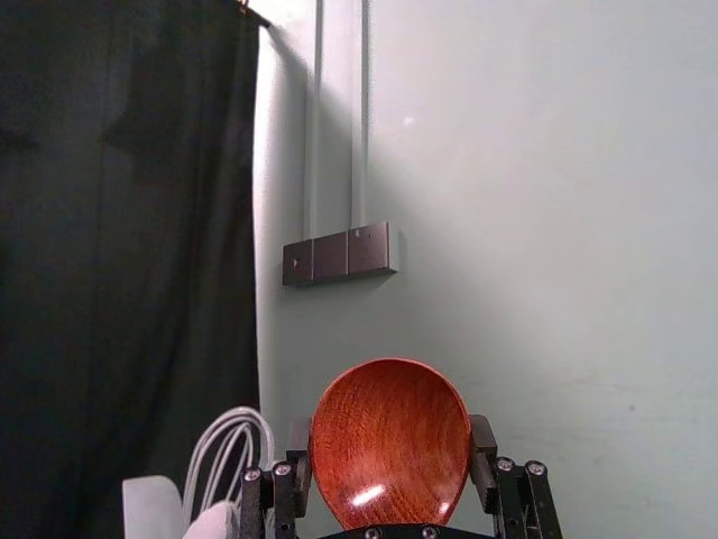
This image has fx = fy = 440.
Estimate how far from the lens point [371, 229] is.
approximately 82.0 cm

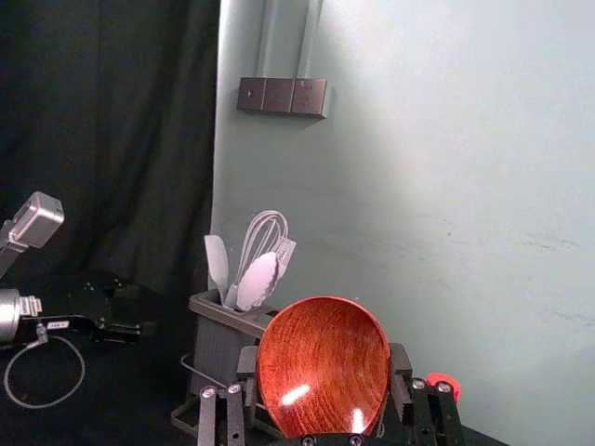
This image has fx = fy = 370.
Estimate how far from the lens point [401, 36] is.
approximately 83.8 cm

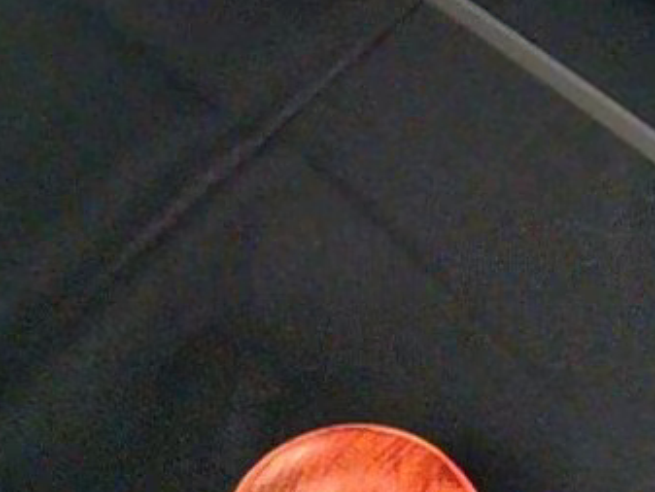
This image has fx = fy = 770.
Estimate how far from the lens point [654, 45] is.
approximately 25.2 cm

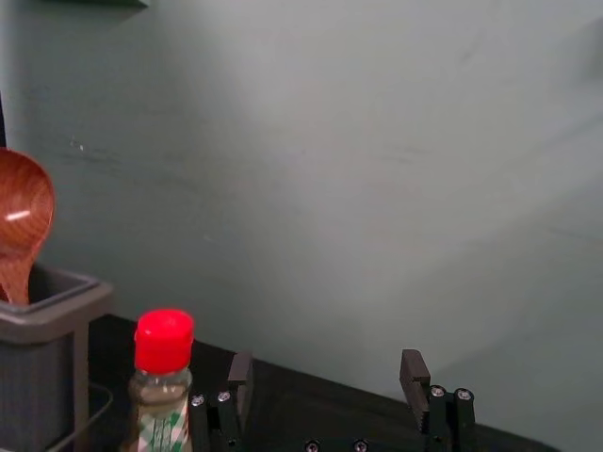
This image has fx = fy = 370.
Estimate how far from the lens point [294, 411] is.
approximately 38.2 cm

